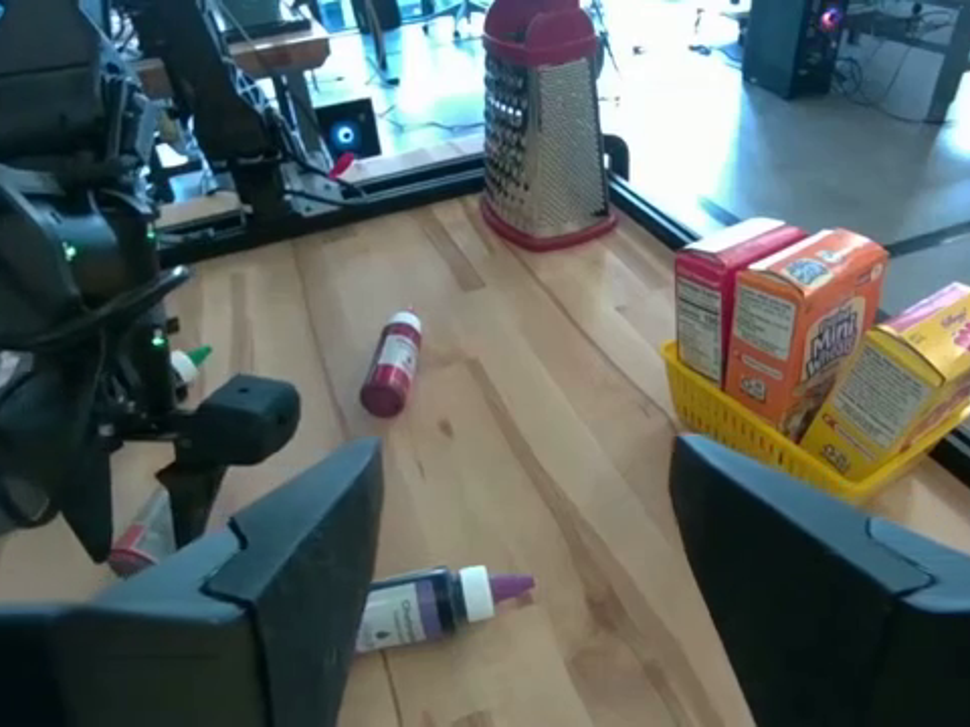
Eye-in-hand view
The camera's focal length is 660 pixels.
How far is the small red-capped bottle near (386, 390) in front of your fingers, counting only the direction they point in mm? Tell me briefly.
Answer: Still 344 millimetres.
left or right of the jaws: the yellow basket near (714, 414)
Tell me briefly.
Answer: Right!
How far to the side of the end effector does the small red-capped bottle near (386, 390) lie in mm? Tell me briefly.
Answer: Roughly 78 millimetres left for the small red-capped bottle near (386, 390).
Does the TCP fall short of the yellow basket near (714, 414) after 500 millimetres along its heading?
Answer: nope
